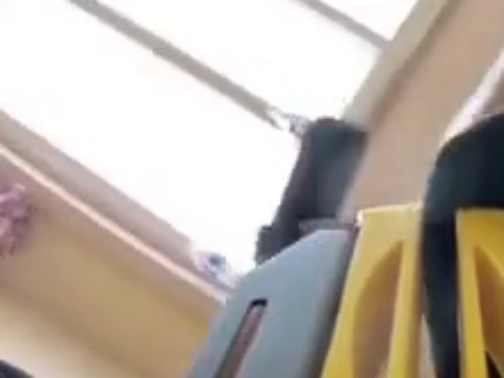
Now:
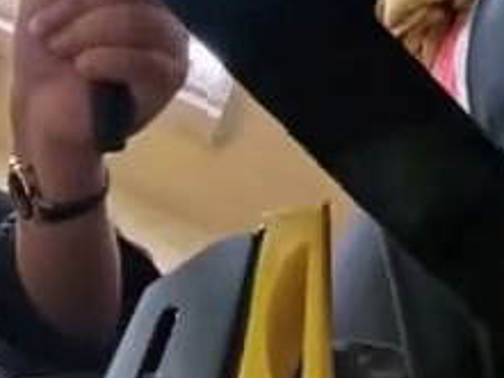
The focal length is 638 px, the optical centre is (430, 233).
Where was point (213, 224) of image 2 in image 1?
out of view
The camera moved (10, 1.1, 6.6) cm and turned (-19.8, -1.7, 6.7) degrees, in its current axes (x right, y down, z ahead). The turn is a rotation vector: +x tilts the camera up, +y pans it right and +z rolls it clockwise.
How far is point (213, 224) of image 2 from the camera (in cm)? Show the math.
In image 1: out of view, so can't triangulate
Depth ≈ 182.6 cm
